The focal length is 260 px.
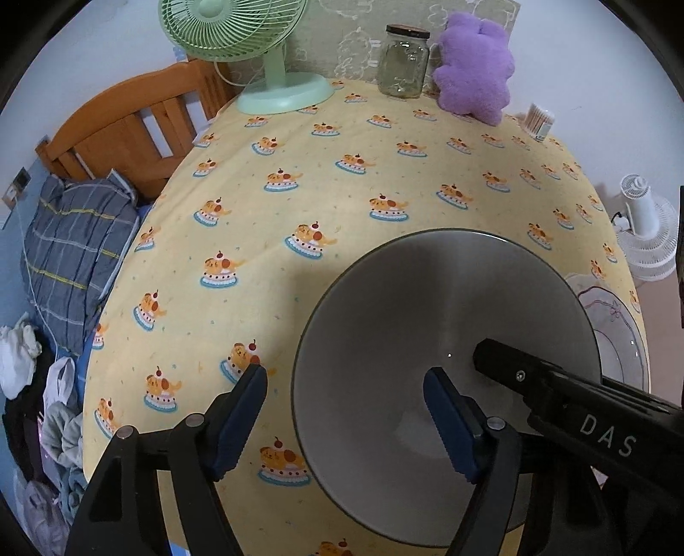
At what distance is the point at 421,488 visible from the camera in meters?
0.10

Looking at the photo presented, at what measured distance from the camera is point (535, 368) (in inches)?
3.32

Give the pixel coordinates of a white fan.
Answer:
[650, 240]

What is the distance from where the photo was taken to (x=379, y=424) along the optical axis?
0.12 meters

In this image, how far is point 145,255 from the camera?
0.705ft

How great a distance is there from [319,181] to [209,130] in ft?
0.78

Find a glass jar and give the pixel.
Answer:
[404, 64]

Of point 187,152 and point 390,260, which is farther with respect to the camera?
point 187,152

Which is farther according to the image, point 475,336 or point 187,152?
point 187,152

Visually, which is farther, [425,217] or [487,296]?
[425,217]

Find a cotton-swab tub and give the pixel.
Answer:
[540, 122]

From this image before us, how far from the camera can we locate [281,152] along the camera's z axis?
27.6cm

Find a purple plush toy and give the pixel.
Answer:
(475,73)

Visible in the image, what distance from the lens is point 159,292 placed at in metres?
0.20

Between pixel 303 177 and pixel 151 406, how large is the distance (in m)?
0.27

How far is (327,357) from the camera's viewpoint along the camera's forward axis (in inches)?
3.99

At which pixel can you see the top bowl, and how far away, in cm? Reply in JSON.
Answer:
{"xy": [428, 308], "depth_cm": 12.7}

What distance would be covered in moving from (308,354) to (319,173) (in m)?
0.23

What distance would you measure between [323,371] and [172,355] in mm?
156

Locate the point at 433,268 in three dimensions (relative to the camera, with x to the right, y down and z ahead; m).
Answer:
(0.041, -0.014, 0.115)

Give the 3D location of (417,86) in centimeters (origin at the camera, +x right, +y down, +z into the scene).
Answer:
(12.6, -36.6, 33.2)

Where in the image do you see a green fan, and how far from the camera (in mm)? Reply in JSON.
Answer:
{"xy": [274, 86], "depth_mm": 322}

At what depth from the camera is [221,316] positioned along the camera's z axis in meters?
0.19
